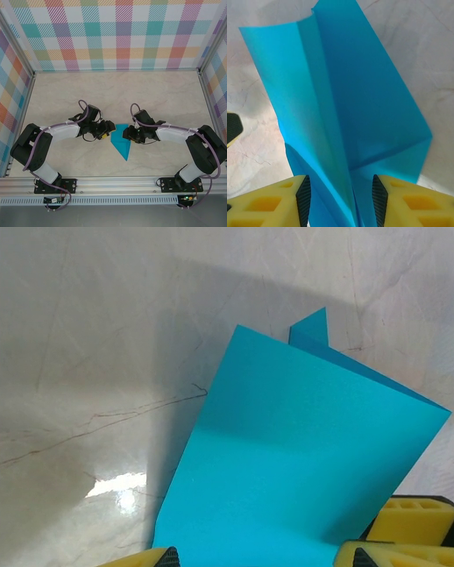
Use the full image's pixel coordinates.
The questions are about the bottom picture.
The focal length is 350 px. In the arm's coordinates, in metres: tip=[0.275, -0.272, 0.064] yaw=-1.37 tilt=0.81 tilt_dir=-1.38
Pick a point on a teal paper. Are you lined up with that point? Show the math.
Teal paper: pixel (293, 460)
Going straight down, the gripper lands at: (177, 501)
Error right in the image ~ 0.036 m
Error up in the image ~ 0.009 m
Image right, in the arm's axes = (cos(yaw), sin(yaw)) = (cos(-1.37), sin(-1.37)) = (0.199, -0.980)
Image up, in the arm's axes = (-sin(yaw), cos(yaw)) = (0.980, 0.199)
Move = error right * image right + error up * image up = 0.036 * (0.199, -0.980) + 0.009 * (0.980, 0.199) = (0.016, -0.033) m
Target = tip + move = (0.275, -0.272) + (0.016, -0.033) = (0.291, -0.305) m
Length of the move = sqrt(0.016**2 + (-0.033)**2) = 0.037 m
Lined up (within 0.02 m)? 0.037 >= 0.02, so no
